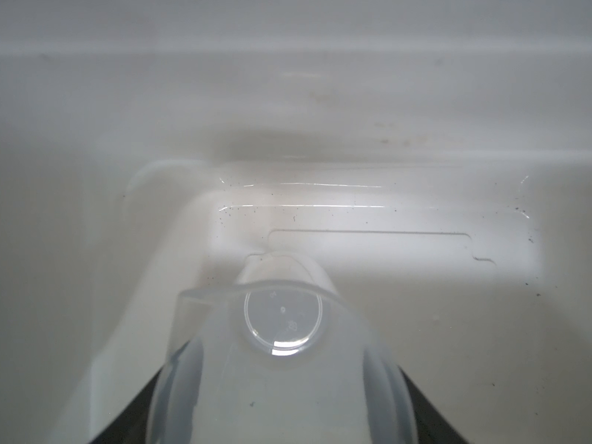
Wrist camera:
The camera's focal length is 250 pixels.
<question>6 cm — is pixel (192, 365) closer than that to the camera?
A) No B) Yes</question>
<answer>A</answer>
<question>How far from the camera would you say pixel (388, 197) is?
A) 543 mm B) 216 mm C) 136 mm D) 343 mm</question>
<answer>B</answer>
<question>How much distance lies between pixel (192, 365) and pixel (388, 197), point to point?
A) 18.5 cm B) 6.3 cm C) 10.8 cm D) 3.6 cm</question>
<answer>A</answer>
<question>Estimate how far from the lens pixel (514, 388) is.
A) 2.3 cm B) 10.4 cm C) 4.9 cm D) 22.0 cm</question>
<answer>D</answer>
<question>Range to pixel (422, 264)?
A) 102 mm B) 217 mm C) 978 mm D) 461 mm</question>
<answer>B</answer>
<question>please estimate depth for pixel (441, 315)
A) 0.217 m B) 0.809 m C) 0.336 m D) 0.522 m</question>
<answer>A</answer>
